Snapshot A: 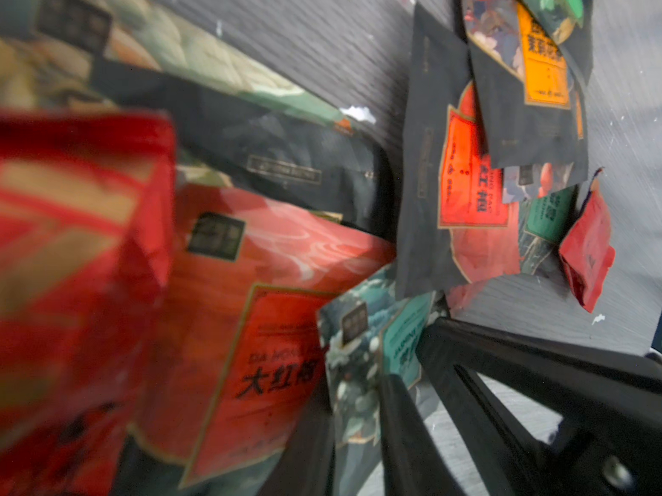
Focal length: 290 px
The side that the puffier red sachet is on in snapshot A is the right.
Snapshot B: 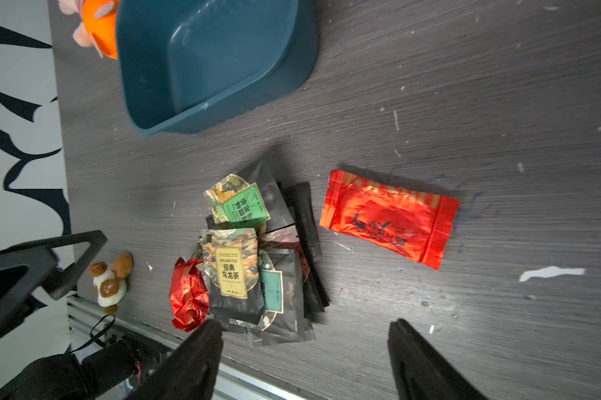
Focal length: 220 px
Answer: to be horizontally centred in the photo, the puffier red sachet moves left.
